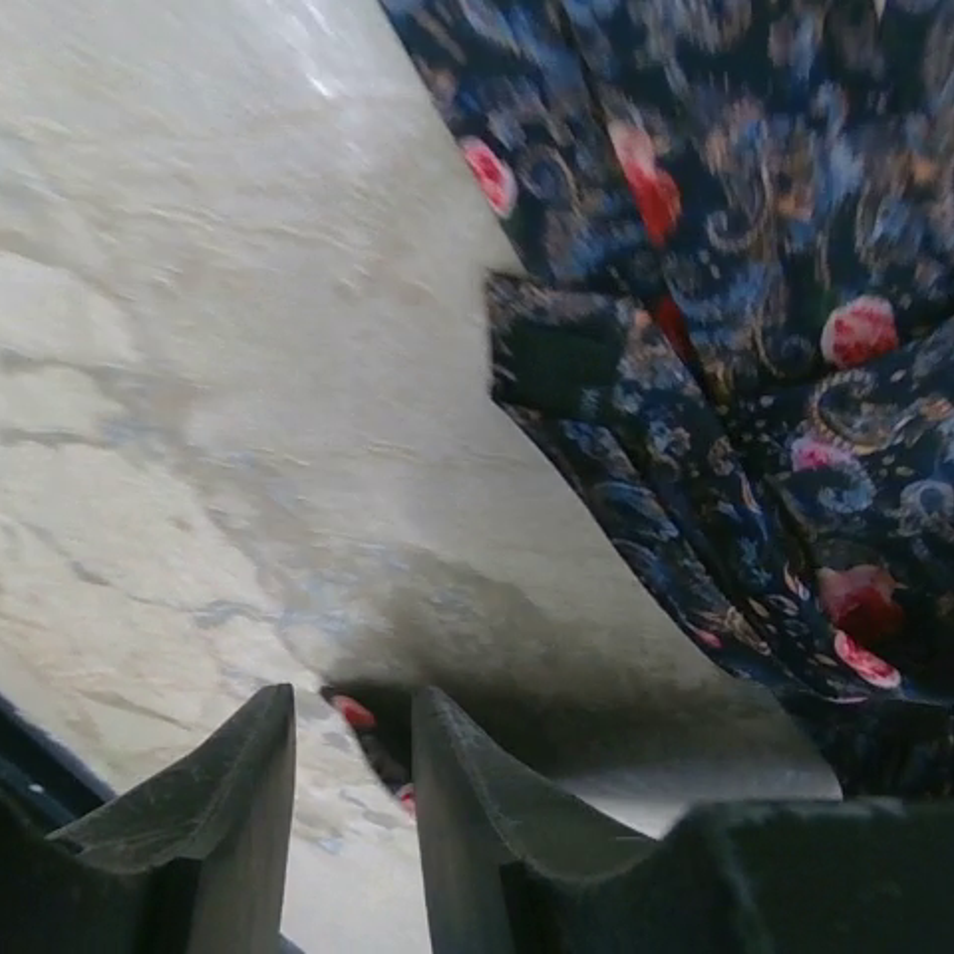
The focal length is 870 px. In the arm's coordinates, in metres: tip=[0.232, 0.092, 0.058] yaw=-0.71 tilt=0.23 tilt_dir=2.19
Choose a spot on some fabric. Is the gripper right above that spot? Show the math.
Fabric: pixel (799, 376)
Where the gripper would land: (396, 523)
Gap right in the picture ≈ 0.063 m
Gap up in the picture ≈ 0.051 m
Picture right, in the arm's axes = (cos(yaw), sin(yaw)) = (cos(-0.71), sin(-0.71)) = (0.758, -0.652)
Picture up, in the arm's axes = (-sin(yaw), cos(yaw)) = (0.652, 0.758)
Move = gap right × picture right + gap up × picture up = 0.063 × (0.758, -0.652) + 0.051 × (0.652, 0.758) = (0.081, -0.002) m
Target = tip + move = (0.232, 0.092) + (0.081, -0.002) = (0.313, 0.090) m
Distance to move = √(0.081² + (-0.002)²) = 0.081 m
Lined up (within 0.02 m)? 0.081 ≥ 0.02, so no
